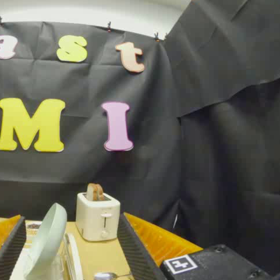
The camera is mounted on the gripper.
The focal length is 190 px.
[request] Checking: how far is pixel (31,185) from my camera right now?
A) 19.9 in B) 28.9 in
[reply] B
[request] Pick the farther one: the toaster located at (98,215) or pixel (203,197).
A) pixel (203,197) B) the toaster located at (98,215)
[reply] A
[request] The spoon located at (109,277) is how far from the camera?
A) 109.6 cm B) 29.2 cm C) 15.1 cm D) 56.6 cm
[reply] B
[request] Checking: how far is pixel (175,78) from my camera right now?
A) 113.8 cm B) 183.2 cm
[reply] A
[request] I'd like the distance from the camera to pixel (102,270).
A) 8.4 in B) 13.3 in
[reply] B
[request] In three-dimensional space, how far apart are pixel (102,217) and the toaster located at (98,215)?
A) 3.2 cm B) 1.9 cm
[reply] B
